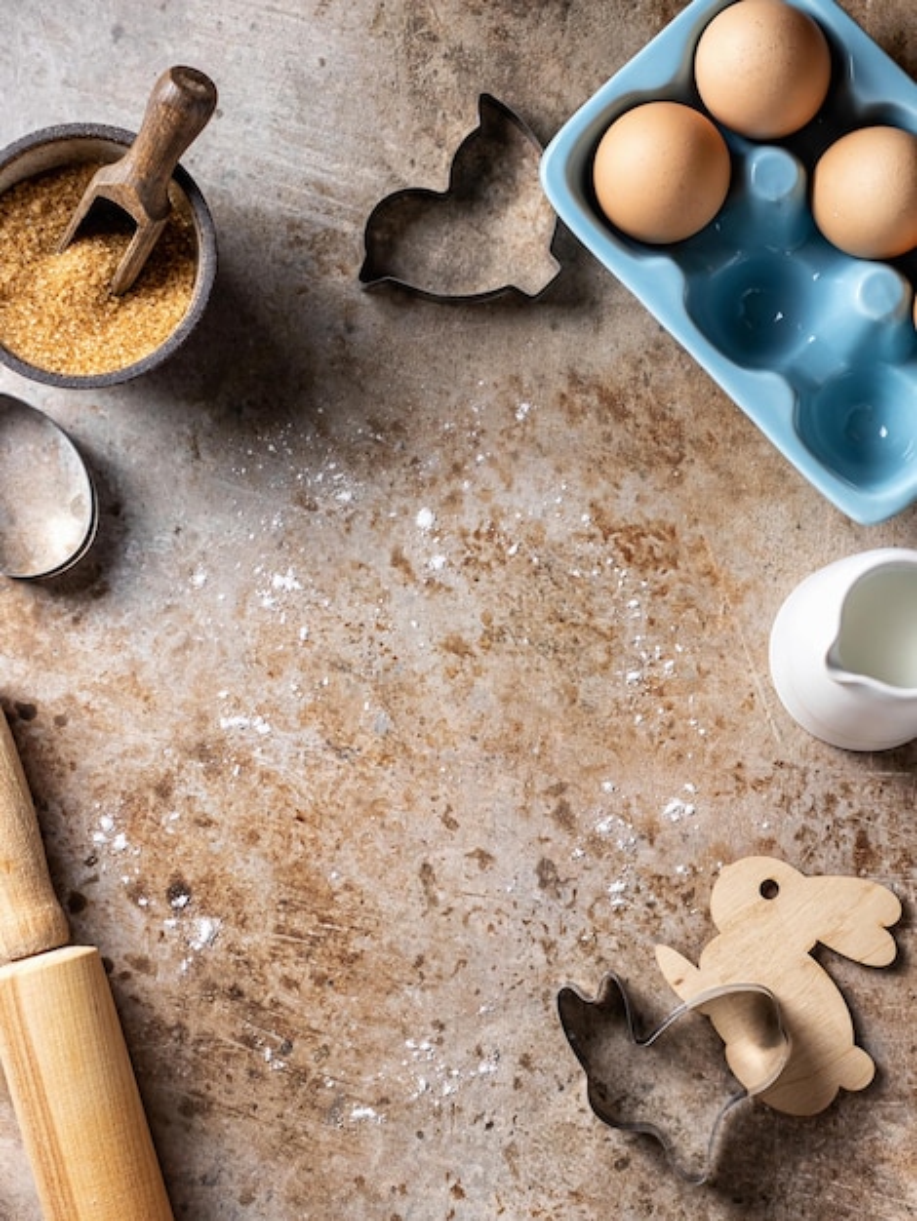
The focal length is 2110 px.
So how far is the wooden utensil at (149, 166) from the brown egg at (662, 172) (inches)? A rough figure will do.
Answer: 6 in
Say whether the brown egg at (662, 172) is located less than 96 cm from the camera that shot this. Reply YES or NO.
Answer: YES
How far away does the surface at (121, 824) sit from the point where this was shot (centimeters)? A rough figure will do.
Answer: 70 cm
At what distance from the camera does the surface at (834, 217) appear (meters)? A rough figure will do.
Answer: 0.67 m
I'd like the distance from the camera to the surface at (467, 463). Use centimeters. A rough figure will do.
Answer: 72 cm
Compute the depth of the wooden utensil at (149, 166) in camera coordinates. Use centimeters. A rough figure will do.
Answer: 63 cm
